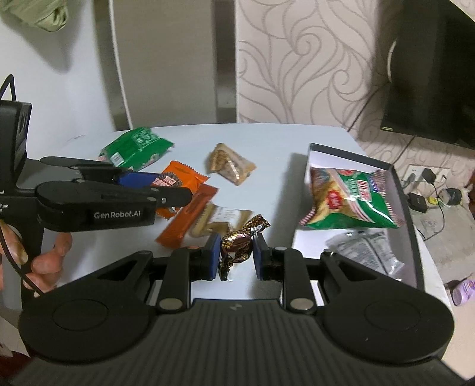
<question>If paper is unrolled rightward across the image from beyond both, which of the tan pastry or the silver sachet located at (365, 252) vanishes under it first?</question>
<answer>The tan pastry.</answer>
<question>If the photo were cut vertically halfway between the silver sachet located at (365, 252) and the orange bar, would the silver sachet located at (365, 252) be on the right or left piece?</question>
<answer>Right.</answer>
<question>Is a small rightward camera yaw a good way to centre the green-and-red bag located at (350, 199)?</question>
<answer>Yes.</answer>
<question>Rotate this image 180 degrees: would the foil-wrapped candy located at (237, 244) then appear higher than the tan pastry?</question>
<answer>Yes.</answer>
